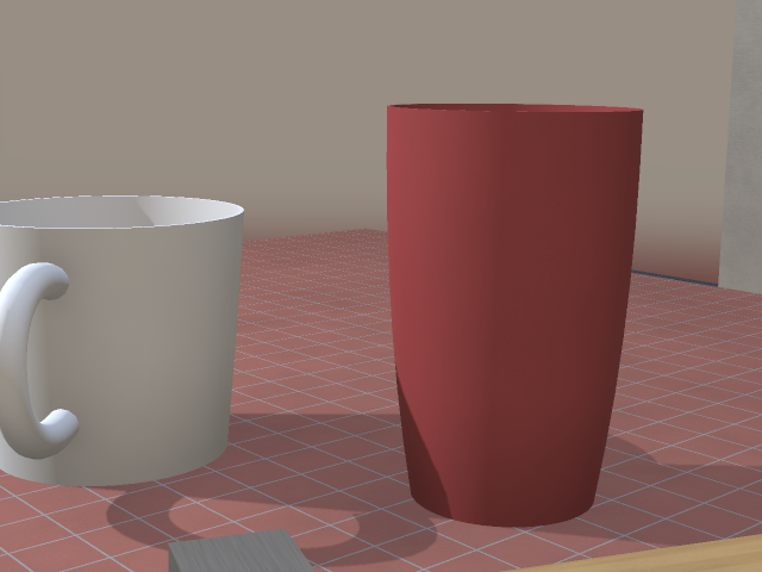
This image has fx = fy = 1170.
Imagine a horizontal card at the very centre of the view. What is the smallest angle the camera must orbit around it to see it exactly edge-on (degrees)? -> 10
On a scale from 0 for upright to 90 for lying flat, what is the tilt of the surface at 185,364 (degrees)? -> 5
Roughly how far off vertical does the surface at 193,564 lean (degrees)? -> 90
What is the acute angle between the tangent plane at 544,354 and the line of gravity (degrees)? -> 4
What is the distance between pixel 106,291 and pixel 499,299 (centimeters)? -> 11
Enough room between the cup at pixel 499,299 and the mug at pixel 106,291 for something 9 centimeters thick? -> No.
